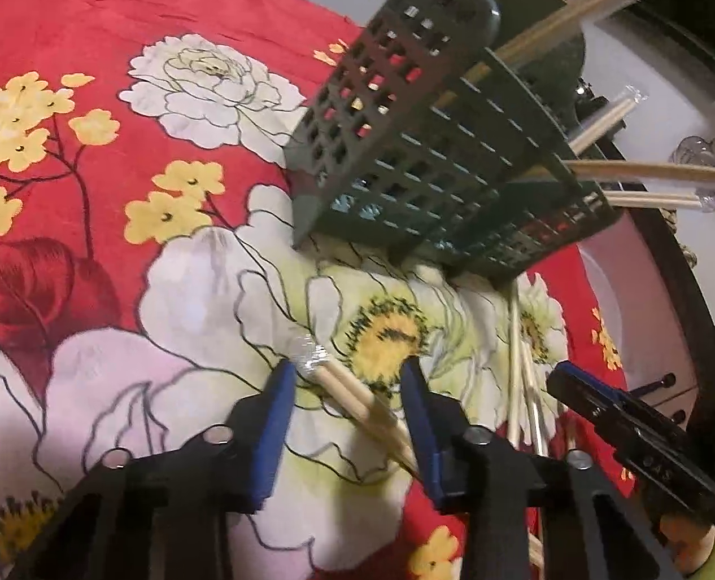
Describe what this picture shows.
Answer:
A gripper with blue-tipped dark fingers is over wooden chopsticks lying on a red floral cloth, next to a dark green slotted basket holding more sticks.
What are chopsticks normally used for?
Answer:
Picking up and eating food
I need the actual distance from pixel column 318, row 79 to the green utensil caddy near column 415, row 155, not the on-screen one. Answer in a sentence.
Answer:
It comes to 151 mm.
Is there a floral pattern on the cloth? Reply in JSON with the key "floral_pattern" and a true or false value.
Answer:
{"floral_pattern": true}
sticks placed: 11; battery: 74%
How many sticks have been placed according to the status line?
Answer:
11 sticks have been placed.
